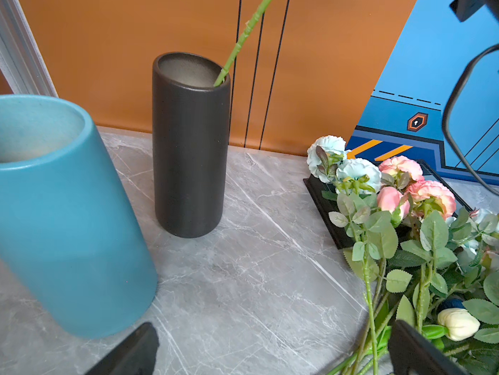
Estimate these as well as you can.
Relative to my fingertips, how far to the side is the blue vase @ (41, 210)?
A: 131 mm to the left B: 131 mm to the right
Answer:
A
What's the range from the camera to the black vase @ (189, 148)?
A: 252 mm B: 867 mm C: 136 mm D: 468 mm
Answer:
A
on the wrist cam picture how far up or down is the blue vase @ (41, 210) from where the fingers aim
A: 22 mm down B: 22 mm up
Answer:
B
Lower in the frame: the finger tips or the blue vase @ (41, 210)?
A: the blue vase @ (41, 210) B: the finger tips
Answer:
B
